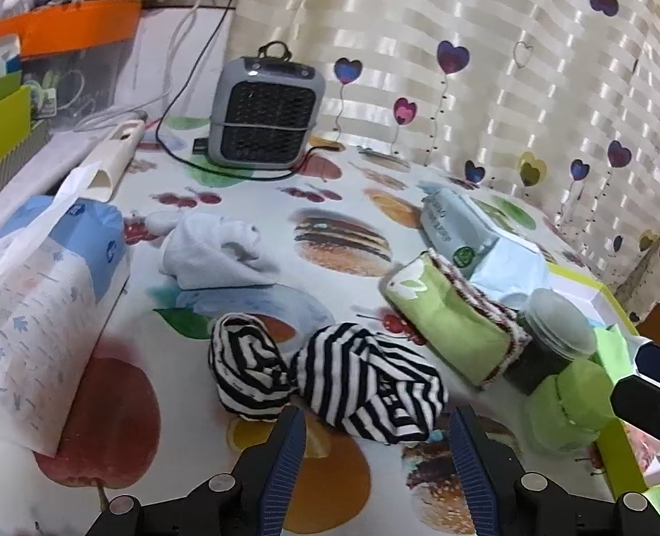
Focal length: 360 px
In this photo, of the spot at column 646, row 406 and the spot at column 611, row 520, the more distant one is the spot at column 646, row 406.
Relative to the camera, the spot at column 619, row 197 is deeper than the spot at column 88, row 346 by 47.5 centimeters.
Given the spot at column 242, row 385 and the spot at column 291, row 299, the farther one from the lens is the spot at column 291, row 299.
